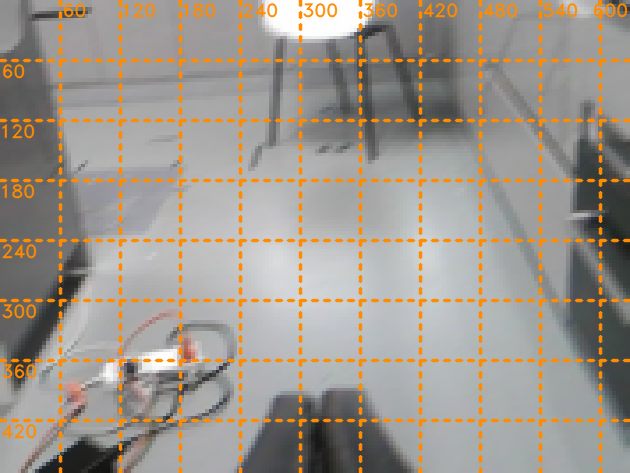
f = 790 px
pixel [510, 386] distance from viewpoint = 163 cm
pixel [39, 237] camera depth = 193 cm
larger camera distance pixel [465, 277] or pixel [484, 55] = pixel [484, 55]
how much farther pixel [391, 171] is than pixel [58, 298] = 76 cm
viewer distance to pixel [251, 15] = 370 cm
